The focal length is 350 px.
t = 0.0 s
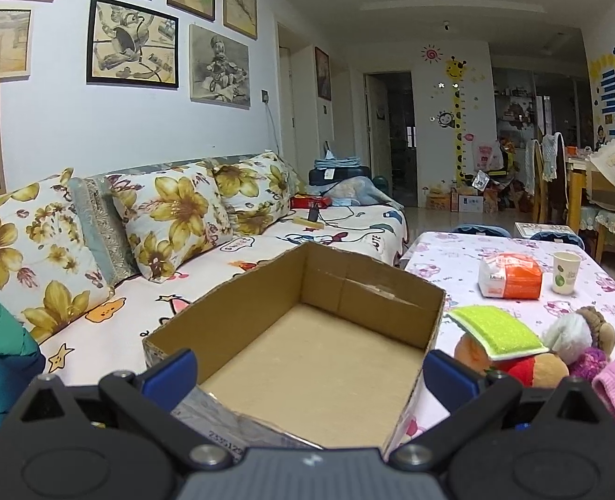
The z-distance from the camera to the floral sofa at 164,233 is 96.7 cm.
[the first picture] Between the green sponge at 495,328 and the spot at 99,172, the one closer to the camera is the green sponge at 495,328.
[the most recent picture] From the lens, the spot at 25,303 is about 52.9 cm away.
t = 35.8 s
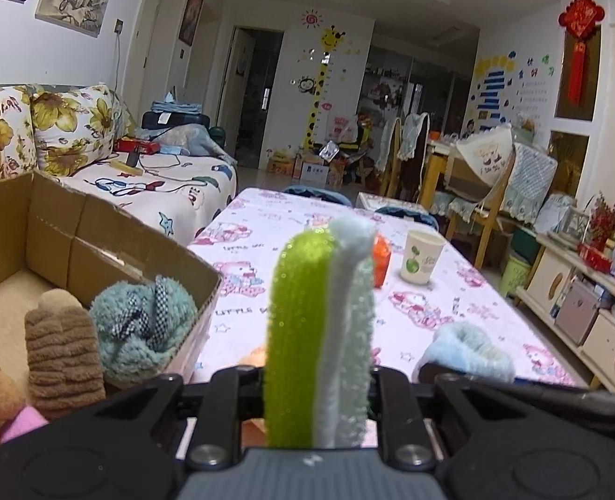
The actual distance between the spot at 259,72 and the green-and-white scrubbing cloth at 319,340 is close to 427.7 cm.
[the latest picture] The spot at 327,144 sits 348.9 cm from the camera.
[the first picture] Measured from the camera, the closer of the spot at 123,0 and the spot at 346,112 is the spot at 123,0.
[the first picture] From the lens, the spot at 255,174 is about 145.9 cm away.
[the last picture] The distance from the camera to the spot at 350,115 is 344.5 cm.
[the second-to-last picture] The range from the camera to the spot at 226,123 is 168.6 cm.
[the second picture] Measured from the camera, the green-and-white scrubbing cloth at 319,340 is 7.4 cm away.
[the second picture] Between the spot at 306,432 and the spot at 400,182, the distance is 223.2 cm.
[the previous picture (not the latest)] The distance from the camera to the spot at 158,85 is 123.0 cm.
